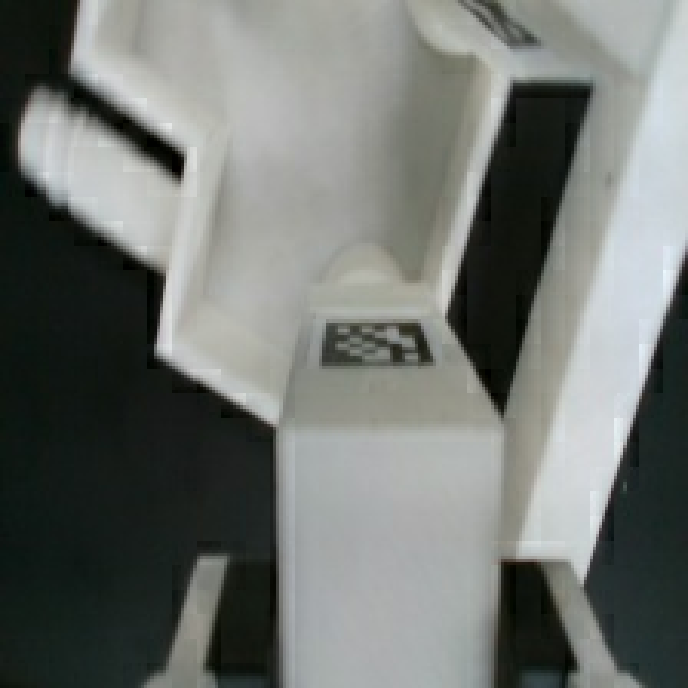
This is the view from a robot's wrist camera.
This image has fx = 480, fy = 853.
How much distance separates the camera from the spot at pixel [93, 354]? A rough figure will do. Tell me briefly.
Estimated at 0.16 m.
Give me the range from the camera to the spot at pixel [32, 535]. A rough figure will do. Tell me briefly.
Roughly 0.17 m.
closer to camera: the spot at pixel [575, 621] or the spot at pixel [38, 496]? Answer in a sentence.
The spot at pixel [575, 621] is the nearer one.
The spot at pixel [459, 492] to the spot at pixel [19, 357], how far? A rough figure will do. Tell me briefly.
About 0.15 m.
Is the spot at pixel [152, 158] more in the foreground than the spot at pixel [459, 492]? Return a boolean.
False
Camera distance of the spot at pixel [19, 357]? A rough figure will do. Answer in a sentence.
The spot at pixel [19, 357] sits about 0.16 m away.
